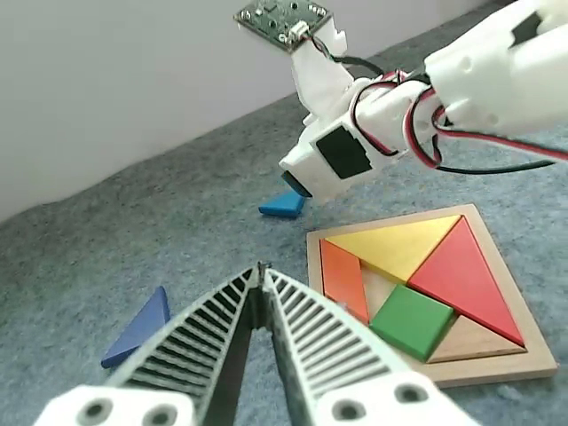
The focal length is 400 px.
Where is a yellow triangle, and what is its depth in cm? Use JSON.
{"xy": [399, 248], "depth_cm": 26.9}
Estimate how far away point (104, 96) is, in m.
0.418
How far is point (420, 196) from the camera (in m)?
0.313
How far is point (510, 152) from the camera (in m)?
0.323
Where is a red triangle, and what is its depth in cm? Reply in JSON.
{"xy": [461, 280], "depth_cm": 24.0}
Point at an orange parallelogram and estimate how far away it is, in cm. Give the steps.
Location: (342, 280)
Opposite edges: (323, 284), (361, 278)
Apparent size = √((361 - 323)² + (284 - 278)²) = 38 px
Actual size ≈ 2.5 cm
Distance from the camera = focal length × actual size / apparent size = 400 × 2.5 / 38 = 26.3 cm
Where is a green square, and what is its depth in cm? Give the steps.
Location: (410, 322)
Opposite edges: (396, 347), (427, 297)
Apparent size = √((427 - 396)² + (347 - 297)²) = 59 px
Actual size ≈ 3.6 cm
Distance from the camera = focal length × actual size / apparent size = 400 × 3.6 / 59 = 24.4 cm
